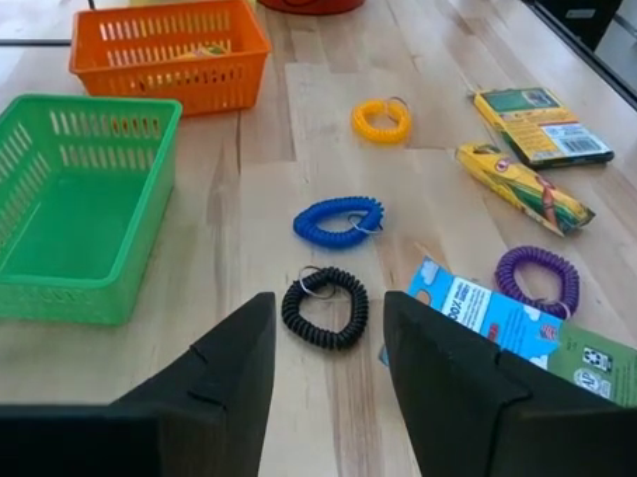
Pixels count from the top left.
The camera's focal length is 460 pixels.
**Question:** Approach-axis distance from fingertips to the green-and-blue printed box at (570, 351), please. Use cm. Just the number.
**Answer:** 9.0

**Question:** To point directly at the green-and-blue printed box at (570, 351), which way does the arm need to shift in the wrist camera view, upward or downward?
**Answer:** down

**Question:** If the end effector travels 8 cm straight along where it's pointed, does it stop short of the green tray at (24, 244)?
**Answer:** yes

